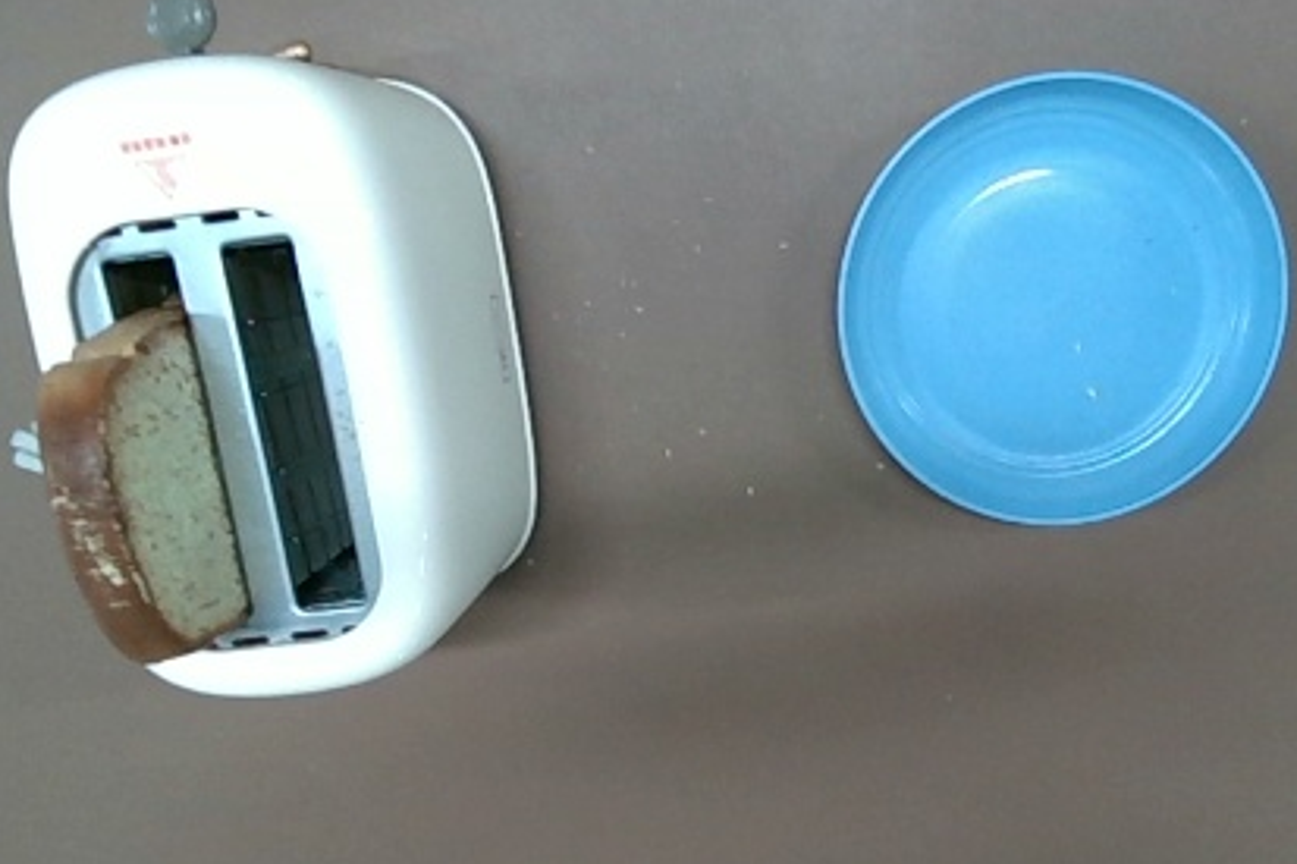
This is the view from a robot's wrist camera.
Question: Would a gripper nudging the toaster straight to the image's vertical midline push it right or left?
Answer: Right

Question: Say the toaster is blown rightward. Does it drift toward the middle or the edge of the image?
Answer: The middle

